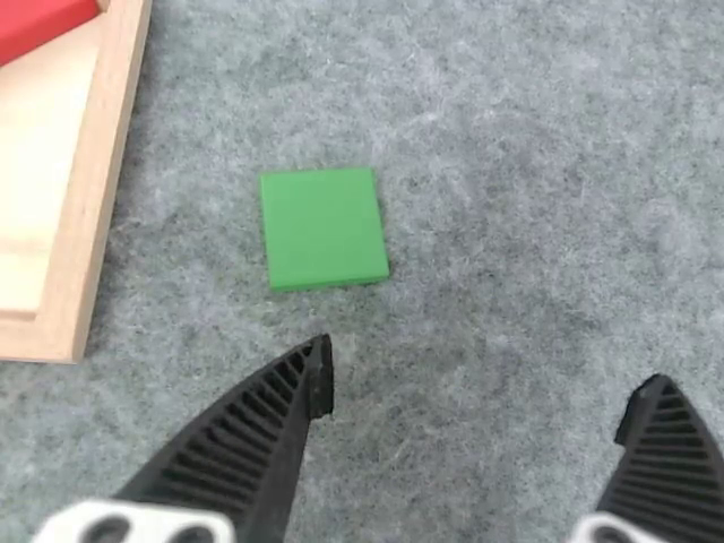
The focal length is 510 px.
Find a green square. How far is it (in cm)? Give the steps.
Location: (322, 226)
Edges: (264, 233), (381, 221)
Size in the image = sqrt((381 - 264)^2 + (233 - 221)^2) = 118 px
Real size ≈ 3.6 cm
Depth = focal length * real size / size in the image = 510 * 3.6 / 118 = 15.6 cm
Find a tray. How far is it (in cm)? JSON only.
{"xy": [71, 226], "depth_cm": 14.4}
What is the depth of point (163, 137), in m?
0.163
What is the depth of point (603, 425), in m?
0.164
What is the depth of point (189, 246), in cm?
15.6
